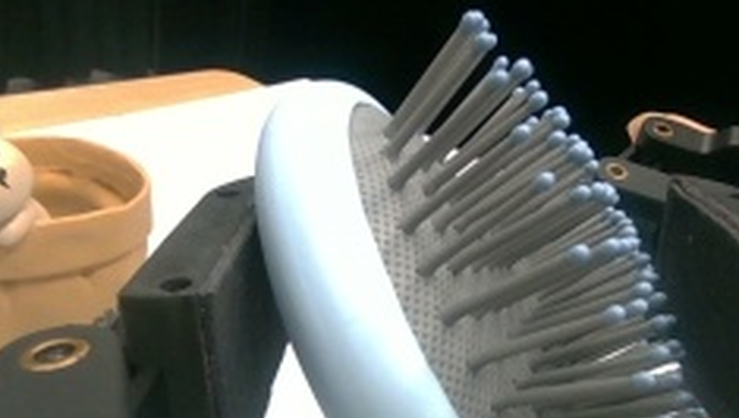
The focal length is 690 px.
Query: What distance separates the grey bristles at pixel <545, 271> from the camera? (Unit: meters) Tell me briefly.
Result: Approximately 0.086m.
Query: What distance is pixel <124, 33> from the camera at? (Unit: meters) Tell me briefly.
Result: Around 2.386m.
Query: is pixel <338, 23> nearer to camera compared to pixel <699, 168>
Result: No
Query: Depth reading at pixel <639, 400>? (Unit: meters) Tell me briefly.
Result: Maybe 0.083m.
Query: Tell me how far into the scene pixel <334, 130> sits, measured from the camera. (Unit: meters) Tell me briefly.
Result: Approximately 0.099m.
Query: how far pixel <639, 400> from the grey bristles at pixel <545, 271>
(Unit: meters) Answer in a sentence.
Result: The distance is about 0.021m.
